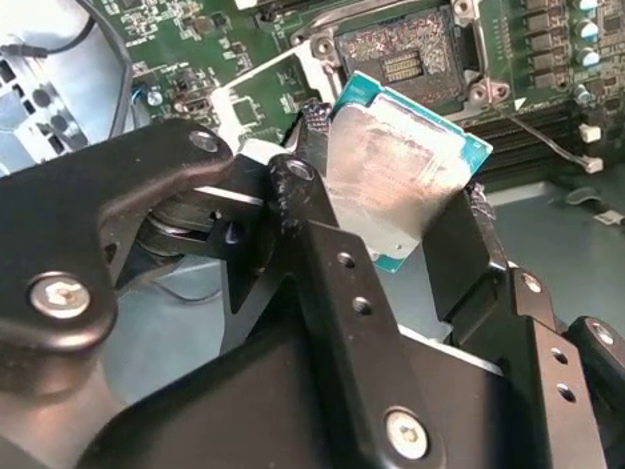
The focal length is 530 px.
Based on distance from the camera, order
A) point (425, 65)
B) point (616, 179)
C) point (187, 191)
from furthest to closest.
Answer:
point (616, 179), point (425, 65), point (187, 191)

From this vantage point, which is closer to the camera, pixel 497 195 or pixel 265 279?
pixel 265 279

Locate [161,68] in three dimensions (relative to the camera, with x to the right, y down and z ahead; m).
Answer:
(-0.079, -0.088, 0.281)

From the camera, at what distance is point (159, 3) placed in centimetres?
26.0

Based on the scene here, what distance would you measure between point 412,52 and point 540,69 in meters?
0.067

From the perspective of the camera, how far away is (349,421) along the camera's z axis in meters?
0.062

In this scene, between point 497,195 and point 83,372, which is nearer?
point 83,372

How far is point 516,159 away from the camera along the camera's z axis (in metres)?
0.294

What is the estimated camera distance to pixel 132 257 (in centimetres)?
9.7

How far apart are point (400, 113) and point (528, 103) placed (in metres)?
0.171

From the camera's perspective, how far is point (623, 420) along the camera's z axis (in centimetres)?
9.5

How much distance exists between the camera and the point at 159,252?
100mm

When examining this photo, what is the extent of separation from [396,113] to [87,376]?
0.321ft

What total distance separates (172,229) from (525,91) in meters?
0.230

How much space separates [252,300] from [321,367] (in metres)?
0.034

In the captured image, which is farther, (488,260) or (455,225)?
(455,225)

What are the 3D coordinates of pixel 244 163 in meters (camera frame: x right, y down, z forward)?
(-0.015, -0.016, 0.116)

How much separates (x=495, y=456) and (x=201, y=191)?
0.218 feet

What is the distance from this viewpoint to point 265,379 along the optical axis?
2.72 inches

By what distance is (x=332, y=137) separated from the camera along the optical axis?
0.138m

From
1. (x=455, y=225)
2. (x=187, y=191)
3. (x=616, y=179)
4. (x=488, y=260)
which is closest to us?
(x=187, y=191)

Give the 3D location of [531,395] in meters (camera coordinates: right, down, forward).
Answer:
(0.034, 0.025, 0.081)

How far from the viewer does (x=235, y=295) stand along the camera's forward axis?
0.110m
